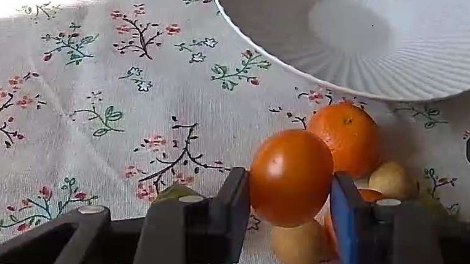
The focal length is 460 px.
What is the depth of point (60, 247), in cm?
8.1
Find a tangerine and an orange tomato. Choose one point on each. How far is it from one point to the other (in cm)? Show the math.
Tangerine: at (348, 137), depth ≈ 23.3 cm
Orange tomato: at (291, 185), depth ≈ 14.3 cm
Gap across the image ≈ 3.0 cm
Depth gap = 23.3 − 14.3 = 9.0 cm
Total distance = √(gap across the image² + depth gap²) = √(3.0² + 9.0²) = 9.5 cm
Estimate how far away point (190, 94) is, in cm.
27.3
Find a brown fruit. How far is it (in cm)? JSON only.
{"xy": [300, 243], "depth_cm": 19.8}
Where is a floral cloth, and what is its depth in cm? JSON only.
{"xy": [57, 47], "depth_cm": 28.2}
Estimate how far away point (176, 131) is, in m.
0.253
